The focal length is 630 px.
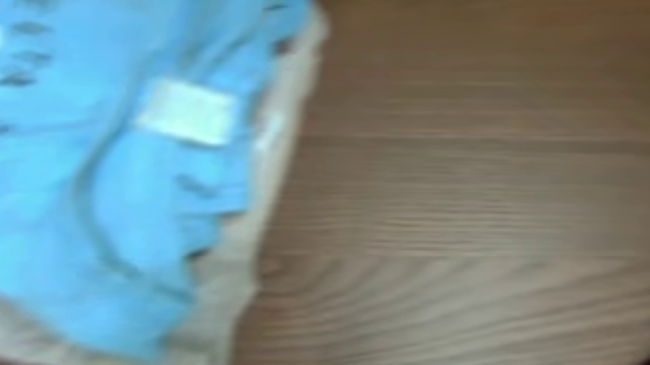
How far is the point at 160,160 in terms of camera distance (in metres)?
0.335

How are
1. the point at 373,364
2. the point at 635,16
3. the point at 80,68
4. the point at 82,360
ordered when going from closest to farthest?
the point at 80,68, the point at 82,360, the point at 373,364, the point at 635,16

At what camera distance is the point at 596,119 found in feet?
1.537

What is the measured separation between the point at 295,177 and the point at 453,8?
18.1cm

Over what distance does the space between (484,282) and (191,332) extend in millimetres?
203

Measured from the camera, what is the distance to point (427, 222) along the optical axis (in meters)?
0.450

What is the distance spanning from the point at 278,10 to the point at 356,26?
4.69 inches

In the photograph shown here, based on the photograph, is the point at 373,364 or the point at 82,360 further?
the point at 373,364

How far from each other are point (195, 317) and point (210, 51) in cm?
14.9

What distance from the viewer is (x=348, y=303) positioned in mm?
435

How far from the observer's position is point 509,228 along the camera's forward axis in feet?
1.467

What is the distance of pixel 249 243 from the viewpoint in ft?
1.334

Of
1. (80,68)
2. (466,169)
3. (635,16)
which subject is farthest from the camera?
(635,16)

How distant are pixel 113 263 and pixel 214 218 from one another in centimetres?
5.9

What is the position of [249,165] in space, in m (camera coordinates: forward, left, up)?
(0.413, 0.047, 0.010)

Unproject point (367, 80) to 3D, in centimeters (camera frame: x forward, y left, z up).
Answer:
(47.9, -3.3, 7.5)

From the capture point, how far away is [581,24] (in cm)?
48.9

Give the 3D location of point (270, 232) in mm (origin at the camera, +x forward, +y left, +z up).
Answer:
(449, 37, -36)

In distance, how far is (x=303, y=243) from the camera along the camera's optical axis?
0.447 metres

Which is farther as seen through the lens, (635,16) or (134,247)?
(635,16)

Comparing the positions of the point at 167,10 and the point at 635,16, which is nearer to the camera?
the point at 167,10

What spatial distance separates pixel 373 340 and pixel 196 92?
0.675 ft

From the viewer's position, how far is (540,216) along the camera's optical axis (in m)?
0.449
